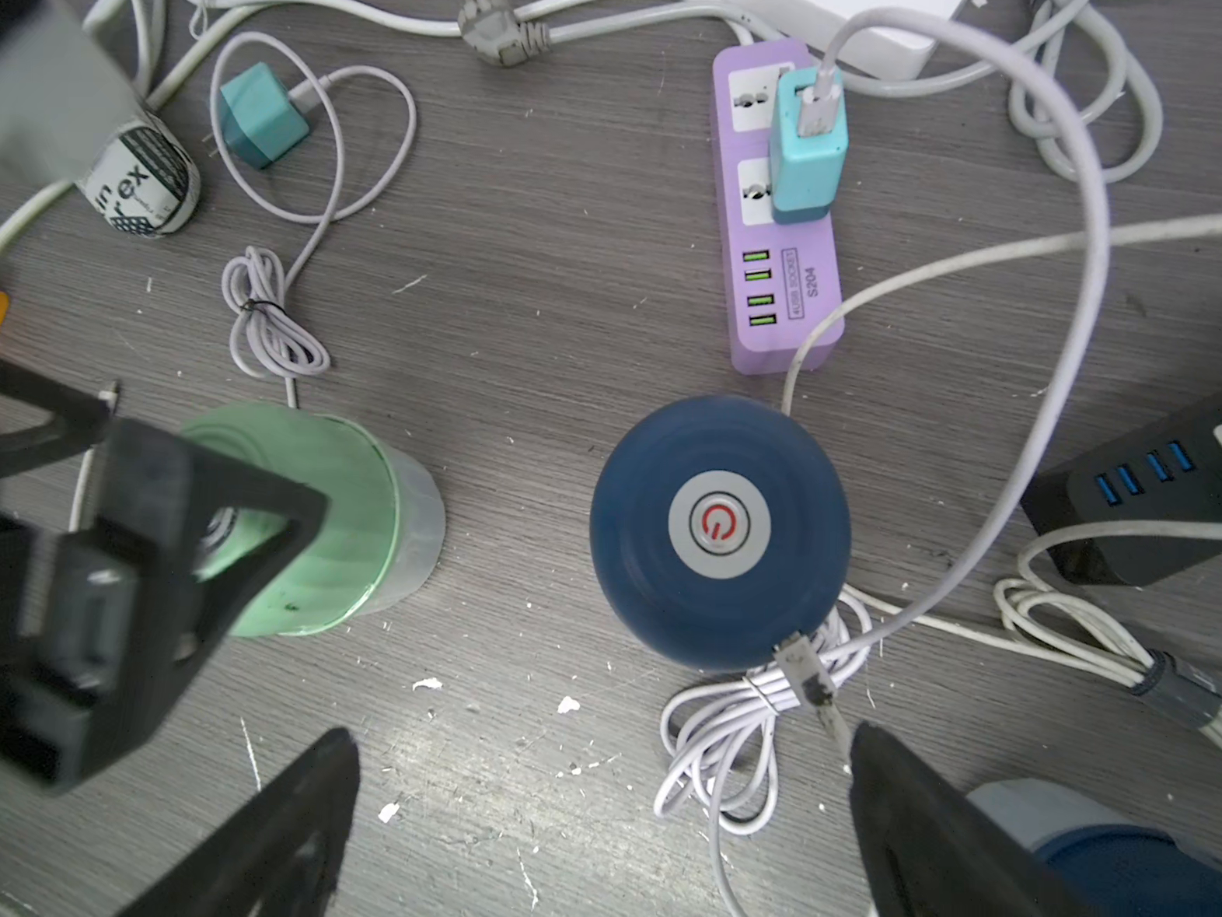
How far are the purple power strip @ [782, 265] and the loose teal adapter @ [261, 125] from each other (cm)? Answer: ~31.7 centimeters
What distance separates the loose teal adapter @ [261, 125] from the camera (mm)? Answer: ~316 millimeters
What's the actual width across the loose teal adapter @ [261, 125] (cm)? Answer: ~4.7 centimeters
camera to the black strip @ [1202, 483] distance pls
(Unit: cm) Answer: ~20.8 centimeters
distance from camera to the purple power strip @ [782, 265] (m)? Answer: ~0.250 meters
